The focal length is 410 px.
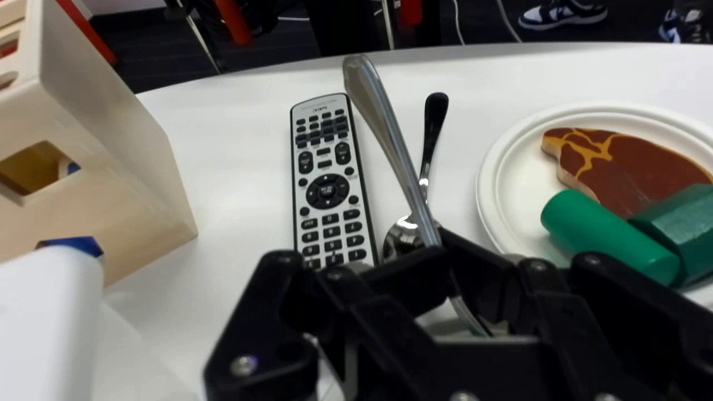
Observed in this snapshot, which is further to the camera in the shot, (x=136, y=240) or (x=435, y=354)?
(x=136, y=240)

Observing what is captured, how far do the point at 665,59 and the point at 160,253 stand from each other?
395 millimetres

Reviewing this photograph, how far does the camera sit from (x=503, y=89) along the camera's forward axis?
1.056ft

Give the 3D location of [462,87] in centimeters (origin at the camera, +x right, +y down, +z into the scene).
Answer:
(8.4, -9.3, 33.3)

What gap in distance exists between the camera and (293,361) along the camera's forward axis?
0.085m

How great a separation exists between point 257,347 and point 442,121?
10.18 inches

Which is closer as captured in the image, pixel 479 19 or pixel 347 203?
pixel 347 203

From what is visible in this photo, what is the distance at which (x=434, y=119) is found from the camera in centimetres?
31.6

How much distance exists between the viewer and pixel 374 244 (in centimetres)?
23.9

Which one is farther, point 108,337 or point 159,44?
point 159,44

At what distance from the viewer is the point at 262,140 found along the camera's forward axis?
34.3 centimetres

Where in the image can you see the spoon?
(384,125)

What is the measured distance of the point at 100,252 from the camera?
26.3 cm

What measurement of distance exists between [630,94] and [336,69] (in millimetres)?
238

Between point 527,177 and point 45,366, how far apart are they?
25.5 cm

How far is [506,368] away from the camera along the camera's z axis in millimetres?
84

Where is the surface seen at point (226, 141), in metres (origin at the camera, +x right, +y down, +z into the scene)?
(-0.115, -0.052, 0.353)

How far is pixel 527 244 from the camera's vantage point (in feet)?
0.777
